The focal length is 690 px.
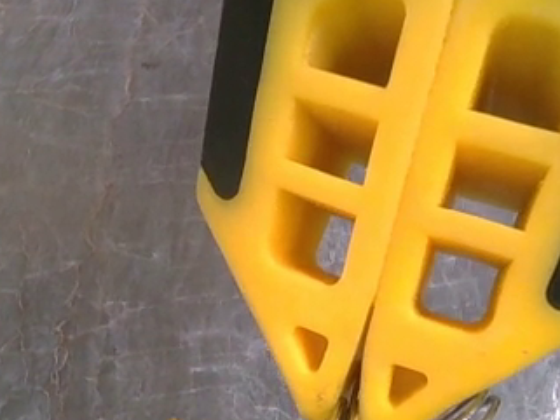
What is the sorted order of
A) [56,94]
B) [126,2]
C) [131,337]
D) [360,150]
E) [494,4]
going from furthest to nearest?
[126,2], [56,94], [131,337], [360,150], [494,4]

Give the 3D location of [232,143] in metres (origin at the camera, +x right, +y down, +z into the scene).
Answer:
(-0.006, -0.008, 0.086)

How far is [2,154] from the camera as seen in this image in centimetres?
28.6

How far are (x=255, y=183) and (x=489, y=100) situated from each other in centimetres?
3.1

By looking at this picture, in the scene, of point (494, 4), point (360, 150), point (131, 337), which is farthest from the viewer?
point (131, 337)

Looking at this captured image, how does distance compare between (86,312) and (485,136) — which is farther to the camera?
(86,312)

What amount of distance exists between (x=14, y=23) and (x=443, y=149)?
0.30 meters

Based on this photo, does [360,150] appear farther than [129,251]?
No

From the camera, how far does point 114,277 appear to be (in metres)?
0.26

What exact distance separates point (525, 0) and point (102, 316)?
0.21 meters

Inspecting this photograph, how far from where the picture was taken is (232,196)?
8.7 centimetres

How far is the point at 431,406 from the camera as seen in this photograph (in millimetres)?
86

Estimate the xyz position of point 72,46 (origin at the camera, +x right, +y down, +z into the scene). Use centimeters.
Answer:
(-9.4, -7.4, 32.0)

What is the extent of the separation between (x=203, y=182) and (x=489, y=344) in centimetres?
4.1

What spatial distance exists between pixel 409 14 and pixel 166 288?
0.20 metres

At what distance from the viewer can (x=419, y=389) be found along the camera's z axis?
0.283ft

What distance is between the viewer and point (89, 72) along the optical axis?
0.31 meters

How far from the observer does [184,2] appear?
33.7 cm

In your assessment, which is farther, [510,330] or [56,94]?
[56,94]

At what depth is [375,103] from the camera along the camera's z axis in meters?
0.08

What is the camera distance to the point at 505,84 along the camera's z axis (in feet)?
0.28

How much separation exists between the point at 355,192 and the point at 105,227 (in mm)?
201

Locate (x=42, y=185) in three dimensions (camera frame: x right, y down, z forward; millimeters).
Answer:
(-95, -9, 278)
